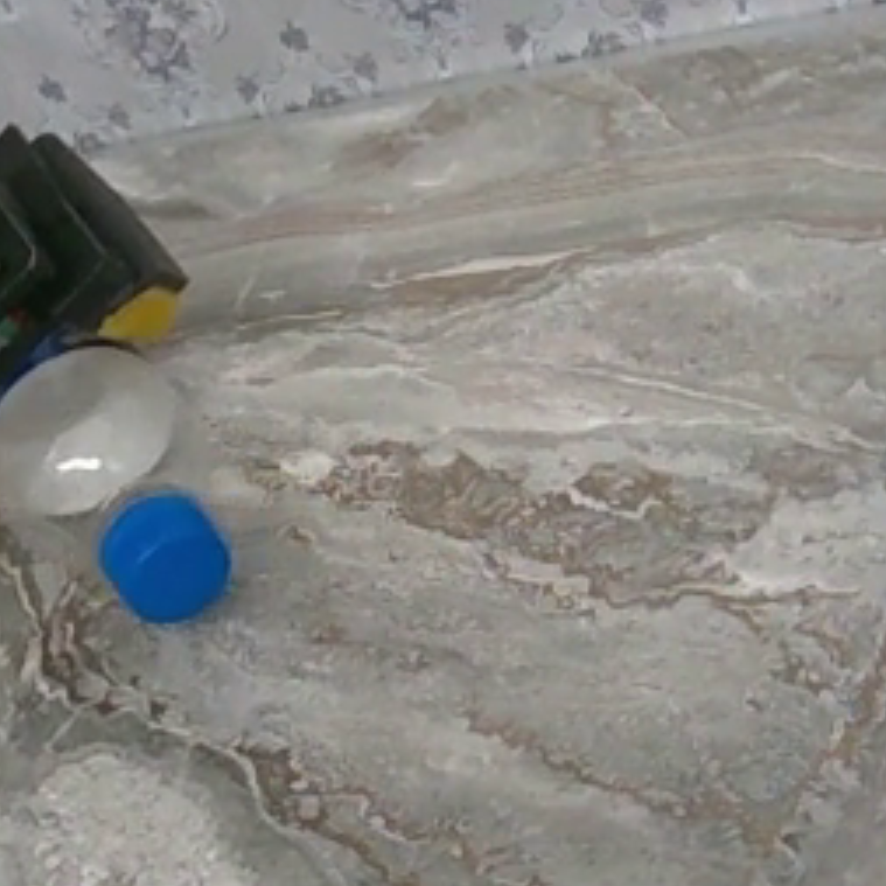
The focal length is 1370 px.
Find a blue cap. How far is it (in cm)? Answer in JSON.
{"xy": [162, 555], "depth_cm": 34.9}
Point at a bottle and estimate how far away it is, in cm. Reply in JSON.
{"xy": [92, 453], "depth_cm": 37.7}
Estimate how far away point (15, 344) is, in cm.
34.4
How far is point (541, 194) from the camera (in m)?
0.453
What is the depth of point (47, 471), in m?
0.378
